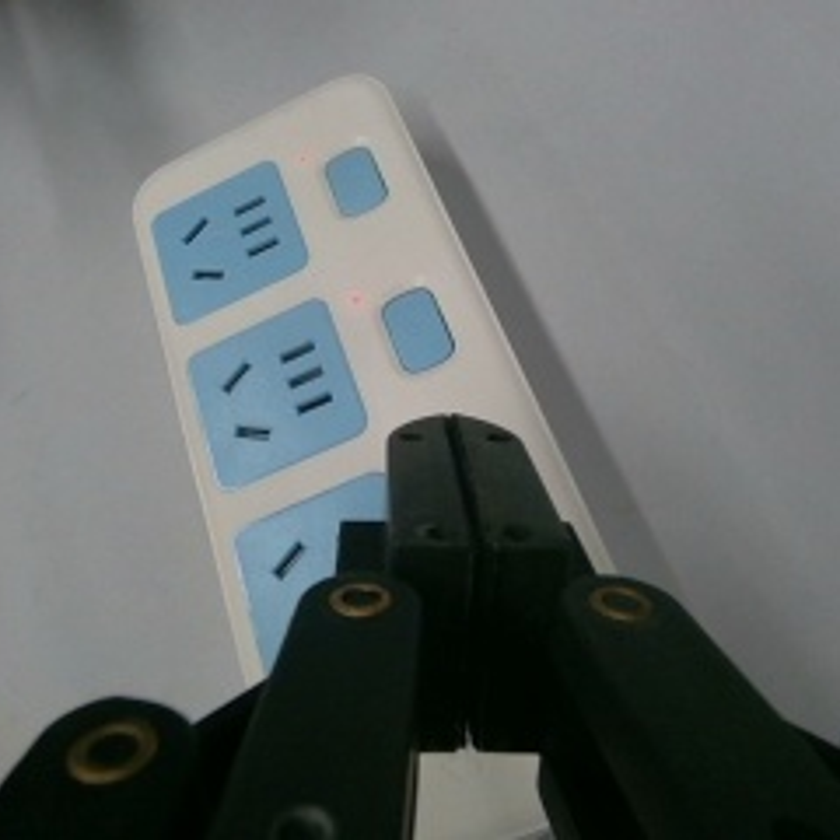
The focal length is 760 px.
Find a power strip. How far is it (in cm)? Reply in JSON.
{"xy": [330, 334], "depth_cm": 16.1}
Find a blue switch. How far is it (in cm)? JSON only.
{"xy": [414, 323], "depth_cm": 15.6}
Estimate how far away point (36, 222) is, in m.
0.242
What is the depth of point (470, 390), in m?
0.148
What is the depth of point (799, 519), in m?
0.150
